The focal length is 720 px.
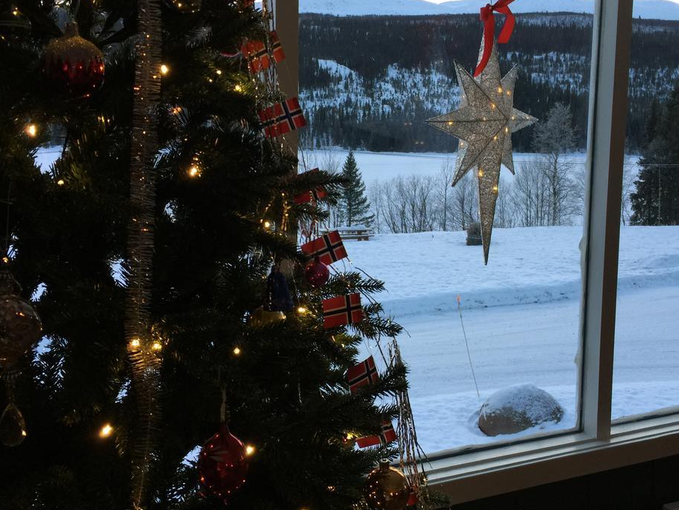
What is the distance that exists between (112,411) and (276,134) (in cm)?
49

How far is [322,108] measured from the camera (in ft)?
6.09

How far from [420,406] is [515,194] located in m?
0.68

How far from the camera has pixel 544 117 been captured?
2126mm

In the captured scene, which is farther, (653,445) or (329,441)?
(653,445)

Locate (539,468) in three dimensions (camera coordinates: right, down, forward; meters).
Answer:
(0.58, 0.62, 2.09)

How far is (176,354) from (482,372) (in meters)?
1.42

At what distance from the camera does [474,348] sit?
209 cm

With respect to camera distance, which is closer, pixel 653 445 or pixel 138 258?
pixel 138 258

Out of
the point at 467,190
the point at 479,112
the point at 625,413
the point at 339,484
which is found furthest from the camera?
the point at 625,413

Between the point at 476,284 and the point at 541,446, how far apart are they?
544 millimetres

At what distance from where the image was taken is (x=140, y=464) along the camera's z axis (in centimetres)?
83

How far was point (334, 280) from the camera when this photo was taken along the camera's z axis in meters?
1.16

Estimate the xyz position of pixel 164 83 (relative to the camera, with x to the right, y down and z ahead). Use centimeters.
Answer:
(-22, -21, 90)

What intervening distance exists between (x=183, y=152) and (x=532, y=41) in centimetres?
148

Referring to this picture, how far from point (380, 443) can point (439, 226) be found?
2.60ft

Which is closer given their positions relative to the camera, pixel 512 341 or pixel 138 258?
pixel 138 258

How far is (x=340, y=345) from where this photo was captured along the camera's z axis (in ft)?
3.95

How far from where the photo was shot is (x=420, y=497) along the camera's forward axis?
142 cm

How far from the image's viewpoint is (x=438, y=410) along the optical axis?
2062mm

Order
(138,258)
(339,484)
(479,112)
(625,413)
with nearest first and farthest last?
(138,258), (339,484), (479,112), (625,413)

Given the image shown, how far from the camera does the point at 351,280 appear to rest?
1162 mm

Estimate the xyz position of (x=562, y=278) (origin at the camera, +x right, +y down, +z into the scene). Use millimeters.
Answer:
(699, 74, 2213)
